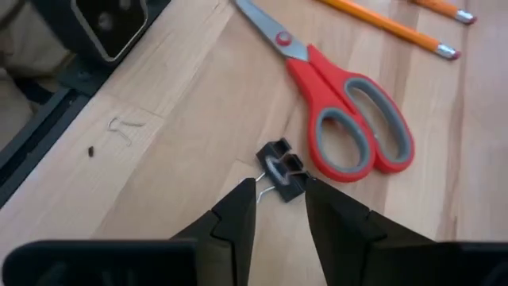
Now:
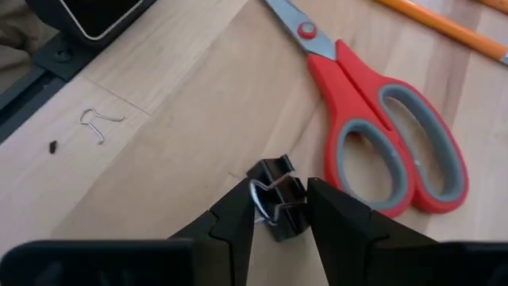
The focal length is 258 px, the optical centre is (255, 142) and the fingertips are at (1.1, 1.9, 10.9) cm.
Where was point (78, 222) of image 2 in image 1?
[120, 215]
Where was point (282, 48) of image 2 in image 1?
[264, 55]
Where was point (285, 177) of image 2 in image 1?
[286, 154]
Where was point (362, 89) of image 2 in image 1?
[331, 83]
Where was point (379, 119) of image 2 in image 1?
[346, 106]
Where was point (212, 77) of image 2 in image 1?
[211, 84]
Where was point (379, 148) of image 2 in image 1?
[348, 128]
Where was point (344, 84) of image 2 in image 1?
[317, 80]
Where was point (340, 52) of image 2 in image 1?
[311, 54]
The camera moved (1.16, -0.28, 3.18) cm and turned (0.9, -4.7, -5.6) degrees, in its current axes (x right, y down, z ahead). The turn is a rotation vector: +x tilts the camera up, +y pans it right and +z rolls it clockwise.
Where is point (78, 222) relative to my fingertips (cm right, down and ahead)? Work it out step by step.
Match in image 1: (120, 215)
Lens distortion: small
Without the rotation = (120, 215) rotated by (-0.9, 4.7, 5.6) degrees = (139, 204)
Shift in x = 139 - 78 = 61 px
Pixels from centre = 139 - 255 = -116 px
Depth = (focal length × move right - pixels from centre × move ahead) / shift = (258 × 1.16 - (-116) × 3.18) / 61 = (299.28 - (-368.88)) / 61 = 668.16 / 61 = 11.0 cm
Right of the camera = (x - centre x) × depth / focal length = (78 - 255) × 11.0 / 258 = -7.5 cm
Down from the camera = (y - centre y) × depth / focal length = (222 - 142) × 11.0 / 258 = 3.4 cm
From the fingertips = (right, down, depth) - fingertips = (-7.5, 3.4, 11.0) - (1.1, 1.9, 10.9) = (-8.6, 1.5, 0.1) cm
Between the fingers? no
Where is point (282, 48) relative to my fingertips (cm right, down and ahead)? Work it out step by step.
Match in image 1: (264, 55)
Lens distortion: small
Without the rotation = (264, 55) rotated by (-0.9, 4.7, 5.6) degrees = (293, 61)
Shift in y = 61 - 48 = 13 px
Pixels from centre = 61 - 142 = -81 px
Depth = (focal length × move down - pixels from centre × move ahead) / shift = (258 × (-0.28) - (-81) × 3.18) / 13 = (-72.24 - (-257.58)) / 13 = 185.34 / 13 = 14.3 cm
Right of the camera = (x - centre x) × depth / focal length = (282 - 255) × 14.3 / 258 = 1.5 cm
Down from the camera = (y - centre y) × depth / focal length = (48 - 142) × 14.3 / 258 = -5.2 cm
From the fingertips = (right, down, depth) - fingertips = (1.5, -5.2, 14.3) - (1.1, 1.9, 10.9) = (0.4, -7.1, 3.4) cm
Between the fingers? no
